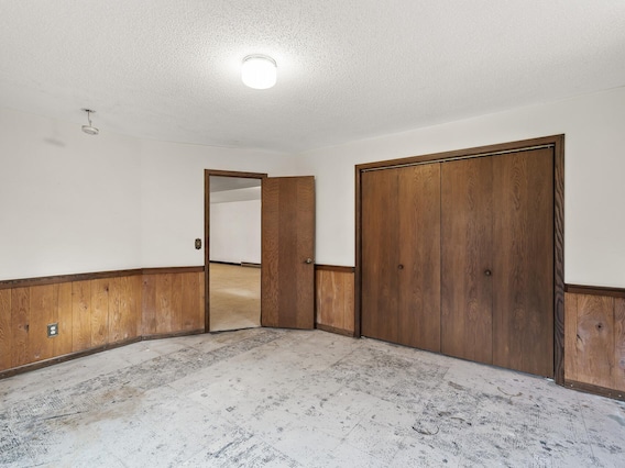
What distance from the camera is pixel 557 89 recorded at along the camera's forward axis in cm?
250

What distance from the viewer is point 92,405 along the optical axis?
2209mm

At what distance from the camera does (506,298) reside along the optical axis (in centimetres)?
293

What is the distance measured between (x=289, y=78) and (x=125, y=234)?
256 cm

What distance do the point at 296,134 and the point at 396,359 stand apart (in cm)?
258

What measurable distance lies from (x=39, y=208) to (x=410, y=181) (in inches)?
144

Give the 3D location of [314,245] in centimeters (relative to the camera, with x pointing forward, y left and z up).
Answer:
(412, -1, -15)

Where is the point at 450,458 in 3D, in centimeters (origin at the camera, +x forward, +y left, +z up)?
(179, -76, -125)

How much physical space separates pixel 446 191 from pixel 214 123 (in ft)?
7.93

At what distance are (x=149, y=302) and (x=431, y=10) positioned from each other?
374 cm

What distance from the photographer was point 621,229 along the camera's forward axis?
2.49m

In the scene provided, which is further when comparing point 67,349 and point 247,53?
point 67,349

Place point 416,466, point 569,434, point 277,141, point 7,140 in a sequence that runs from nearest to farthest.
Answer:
point 416,466
point 569,434
point 7,140
point 277,141

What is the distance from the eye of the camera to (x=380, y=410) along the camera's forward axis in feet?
7.33

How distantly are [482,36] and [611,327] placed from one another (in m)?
2.35

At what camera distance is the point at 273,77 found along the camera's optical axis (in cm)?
197

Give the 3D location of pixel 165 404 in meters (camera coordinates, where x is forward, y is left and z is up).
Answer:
(2.24, 1.06, -1.23)

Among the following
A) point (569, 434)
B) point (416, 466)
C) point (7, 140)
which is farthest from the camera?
point (7, 140)

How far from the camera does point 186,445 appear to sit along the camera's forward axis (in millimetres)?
1825

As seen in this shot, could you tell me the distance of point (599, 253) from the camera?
8.39ft

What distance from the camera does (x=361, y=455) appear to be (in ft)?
5.86

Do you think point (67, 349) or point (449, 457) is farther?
point (67, 349)

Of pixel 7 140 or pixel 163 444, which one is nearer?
pixel 163 444
